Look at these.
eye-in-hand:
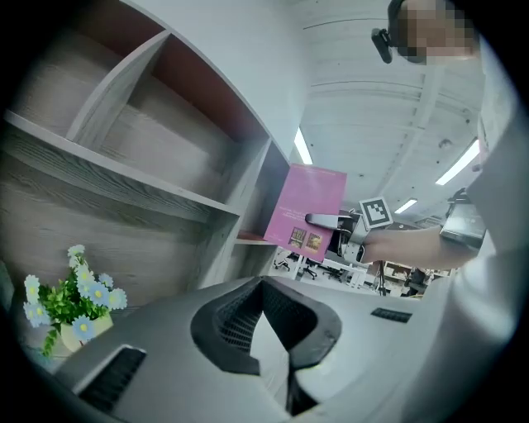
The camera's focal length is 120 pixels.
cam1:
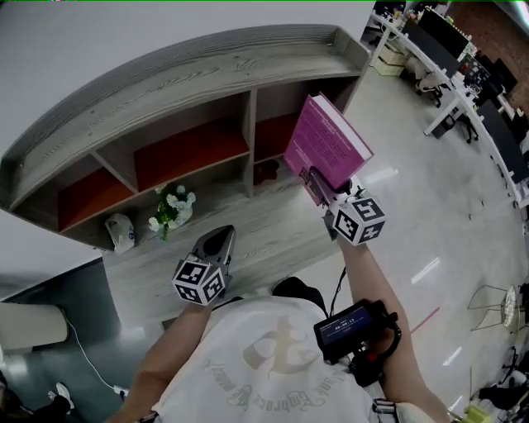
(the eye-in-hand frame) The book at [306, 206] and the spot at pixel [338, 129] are 214.7 centimetres apart.
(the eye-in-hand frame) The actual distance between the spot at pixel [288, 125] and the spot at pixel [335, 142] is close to 193.7 centimetres.
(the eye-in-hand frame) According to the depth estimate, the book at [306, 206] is 31.4 centimetres from the camera.
